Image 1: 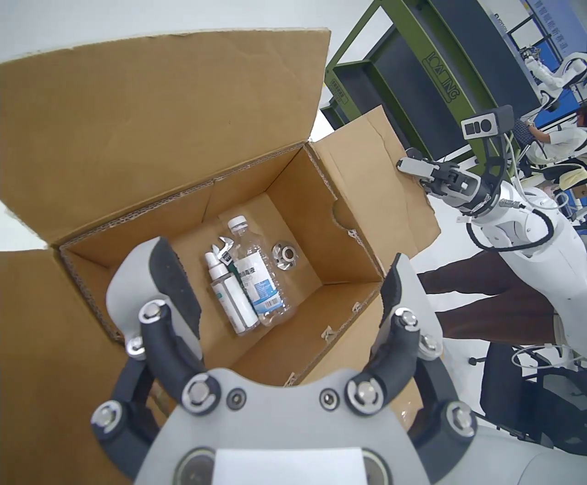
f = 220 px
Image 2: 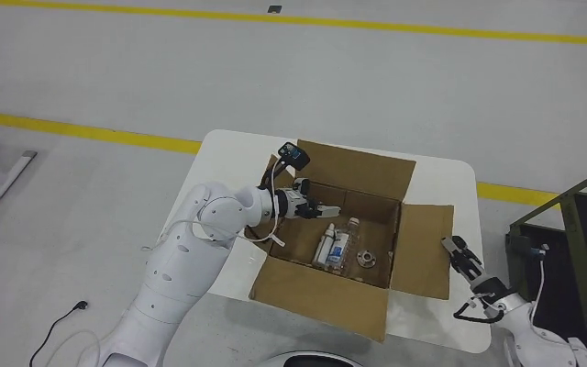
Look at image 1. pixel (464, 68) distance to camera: 80.5 cm
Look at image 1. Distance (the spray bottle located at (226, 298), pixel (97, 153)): 24.1 cm
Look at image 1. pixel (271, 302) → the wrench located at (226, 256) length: 11.3 cm
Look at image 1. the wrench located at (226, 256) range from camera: 37.0 cm
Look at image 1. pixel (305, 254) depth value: 43.4 cm
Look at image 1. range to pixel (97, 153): 14.3 cm
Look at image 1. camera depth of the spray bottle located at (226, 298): 33.2 cm
